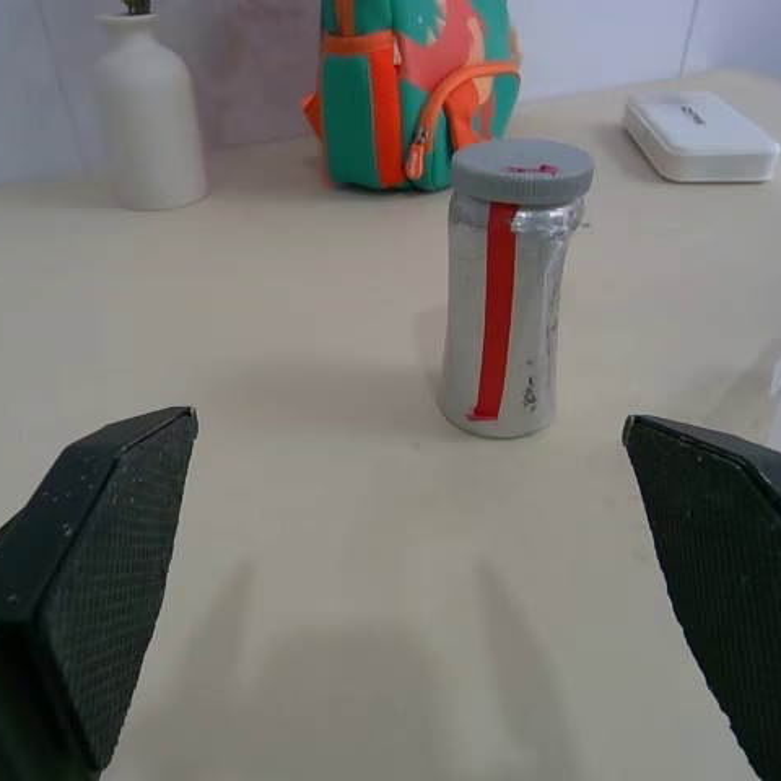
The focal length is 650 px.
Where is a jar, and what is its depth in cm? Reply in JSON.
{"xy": [518, 202], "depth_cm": 21.2}
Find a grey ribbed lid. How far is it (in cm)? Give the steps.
Location: (503, 171)
Opposite edges: (453, 173), (593, 173)
Size in the image = 593 - 453 = 140 px
True size ≈ 4.6 cm
Depth = focal length · true size / size in the image = 650 · 4.6 / 140 = 21.4 cm
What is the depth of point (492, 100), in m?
0.559
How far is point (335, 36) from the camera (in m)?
0.473
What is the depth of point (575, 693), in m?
0.176
